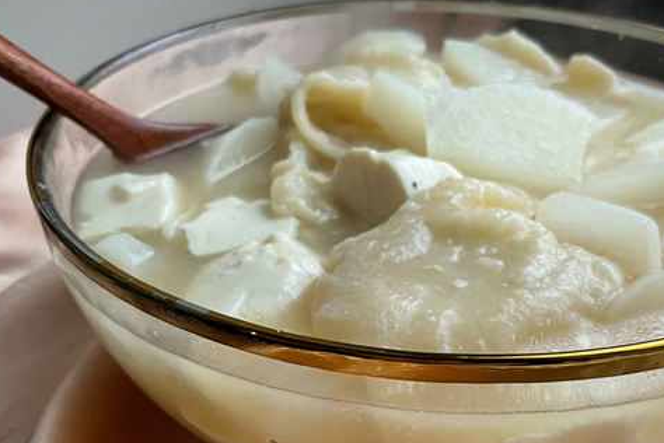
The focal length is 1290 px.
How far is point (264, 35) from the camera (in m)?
0.420
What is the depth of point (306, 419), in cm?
26.5
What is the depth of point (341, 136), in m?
0.367
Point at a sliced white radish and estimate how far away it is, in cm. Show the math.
Location: (512, 135)
Opposite edges: (429, 125), (586, 145)
Apparent size = √((586 − 429)² + (145 − 125)²) = 158 px
Real size ≈ 4.2 cm
Distance = focal length × real size / apparent size = 1290 × 4.2 / 158 = 34.3 cm
